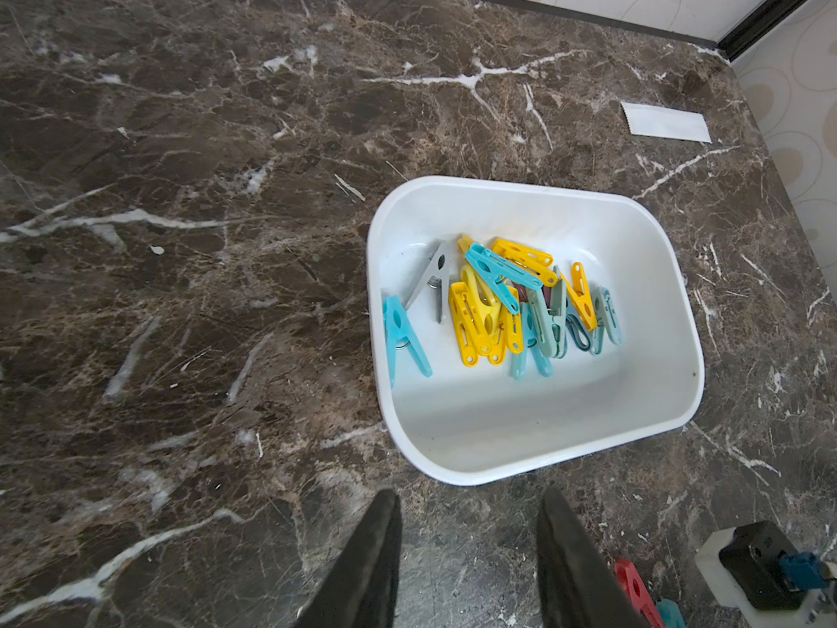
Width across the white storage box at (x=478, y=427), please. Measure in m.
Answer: 0.162 meters.
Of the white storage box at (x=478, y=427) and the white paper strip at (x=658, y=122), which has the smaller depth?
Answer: The white storage box.
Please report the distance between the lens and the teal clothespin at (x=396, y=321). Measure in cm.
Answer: 25.0 centimeters.
